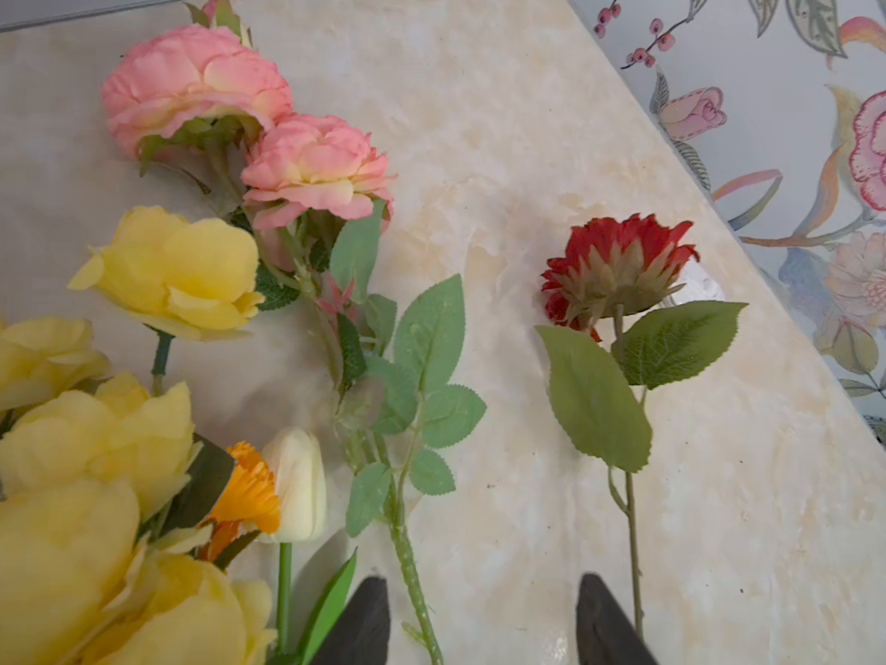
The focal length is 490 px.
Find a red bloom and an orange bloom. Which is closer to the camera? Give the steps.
Red bloom: pixel (620, 264), depth: about 29.2 cm
Orange bloom: pixel (246, 507), depth: about 17.0 cm
Depths: 17.0 < 29.2
Answer: orange bloom
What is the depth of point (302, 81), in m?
0.294
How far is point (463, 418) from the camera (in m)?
0.244
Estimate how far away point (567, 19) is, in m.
0.473
